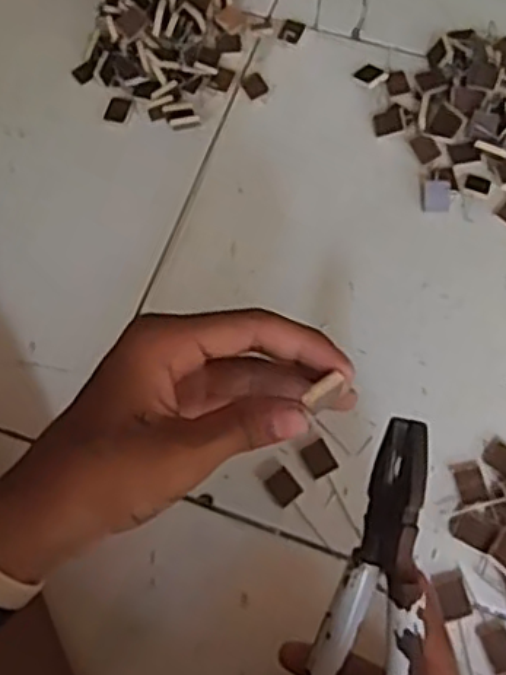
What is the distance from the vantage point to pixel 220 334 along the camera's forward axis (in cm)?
34.8

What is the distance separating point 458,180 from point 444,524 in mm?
251

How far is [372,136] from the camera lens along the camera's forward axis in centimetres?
63.6

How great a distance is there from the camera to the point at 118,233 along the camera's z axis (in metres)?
0.630

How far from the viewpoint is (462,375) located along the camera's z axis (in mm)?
579

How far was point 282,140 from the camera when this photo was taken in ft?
2.105

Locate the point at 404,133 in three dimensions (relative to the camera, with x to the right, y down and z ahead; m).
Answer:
(0.119, -0.161, 0.632)

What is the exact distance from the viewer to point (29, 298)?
61.3cm

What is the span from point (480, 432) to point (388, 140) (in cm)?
23.3

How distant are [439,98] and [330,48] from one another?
10.2cm

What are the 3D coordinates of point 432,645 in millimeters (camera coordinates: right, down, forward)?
(76, 129, 363)

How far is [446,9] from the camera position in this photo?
67.3 cm

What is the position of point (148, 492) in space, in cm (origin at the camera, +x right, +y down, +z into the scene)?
(-4.0, 5.9, 32.7)

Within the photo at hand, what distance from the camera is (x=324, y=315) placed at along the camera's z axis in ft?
1.969

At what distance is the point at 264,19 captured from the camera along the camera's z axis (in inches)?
26.76

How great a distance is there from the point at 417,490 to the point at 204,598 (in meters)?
0.225
